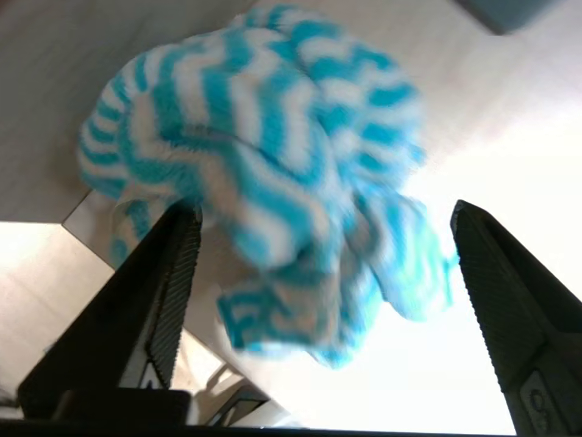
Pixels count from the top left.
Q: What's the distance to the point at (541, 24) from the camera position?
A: 0.308m
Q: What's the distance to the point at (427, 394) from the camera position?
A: 0.294m
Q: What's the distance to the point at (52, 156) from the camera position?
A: 0.222m
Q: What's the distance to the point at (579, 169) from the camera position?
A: 0.308m
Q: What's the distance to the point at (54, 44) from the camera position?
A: 0.168m
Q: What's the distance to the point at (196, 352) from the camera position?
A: 0.288m
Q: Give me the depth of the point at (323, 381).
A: 0.288m
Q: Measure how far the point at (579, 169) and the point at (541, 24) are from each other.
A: 0.118m
